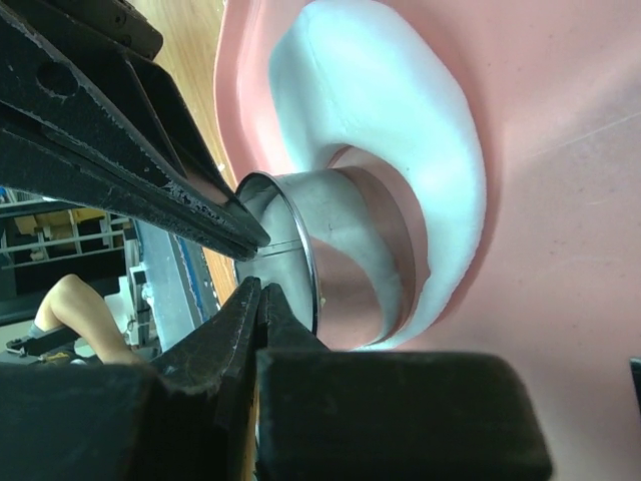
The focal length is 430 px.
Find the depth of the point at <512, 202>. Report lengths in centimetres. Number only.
10.1
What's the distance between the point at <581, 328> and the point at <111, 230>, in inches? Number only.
219.3
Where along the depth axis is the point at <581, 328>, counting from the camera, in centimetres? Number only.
9.2
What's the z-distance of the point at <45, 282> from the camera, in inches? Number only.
176.5
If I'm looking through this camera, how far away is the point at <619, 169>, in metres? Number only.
0.081
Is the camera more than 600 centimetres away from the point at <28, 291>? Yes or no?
no
